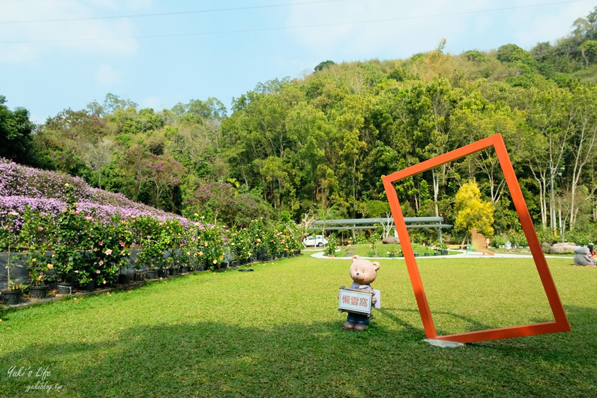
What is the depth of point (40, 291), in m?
5.781
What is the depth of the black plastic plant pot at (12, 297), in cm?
534.4
